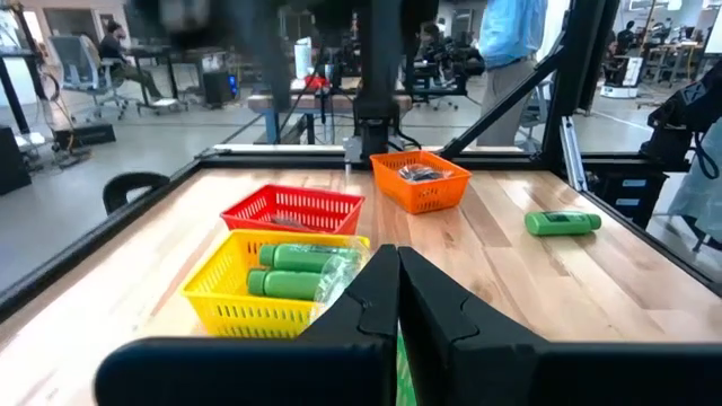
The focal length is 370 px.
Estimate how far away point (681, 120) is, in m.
0.84
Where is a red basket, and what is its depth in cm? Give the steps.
Location: (324, 210)
Edges: (233, 206), (359, 212)
Size in pixels = √((359 − 233)² + (212 − 206)²) = 126 px
True size ≈ 18.9 cm
Depth = focal length × true size ÷ size in pixels = 370 × 18.9 ÷ 126 = 55.5 cm
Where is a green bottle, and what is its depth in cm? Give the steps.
Location: (547, 223)
Edges: (525, 223), (600, 223)
Size in pixels = 600 − 525 = 75 px
True size ≈ 11.7 cm
Depth = focal length × true size ÷ size in pixels = 370 × 11.7 ÷ 75 = 57.7 cm
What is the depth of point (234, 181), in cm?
84.5
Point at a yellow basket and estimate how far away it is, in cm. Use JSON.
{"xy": [239, 315], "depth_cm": 36.3}
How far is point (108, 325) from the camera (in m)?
0.40
